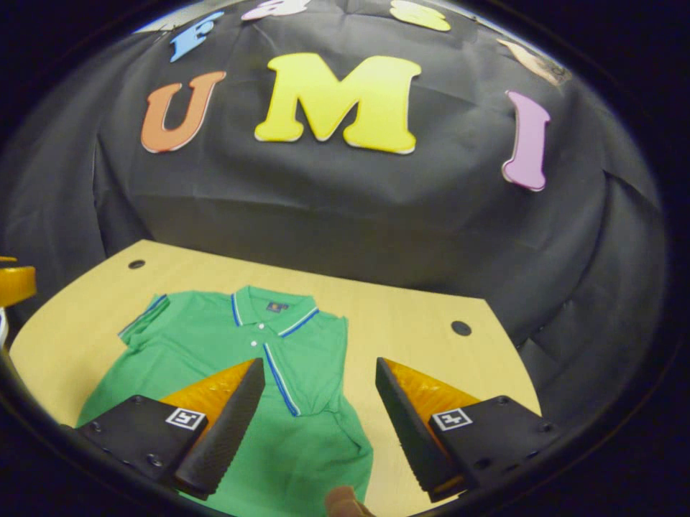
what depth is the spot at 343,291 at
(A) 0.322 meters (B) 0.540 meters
B
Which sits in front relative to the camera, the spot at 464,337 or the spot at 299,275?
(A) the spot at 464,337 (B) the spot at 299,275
A
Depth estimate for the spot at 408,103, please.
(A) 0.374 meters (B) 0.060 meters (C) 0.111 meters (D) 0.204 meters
A
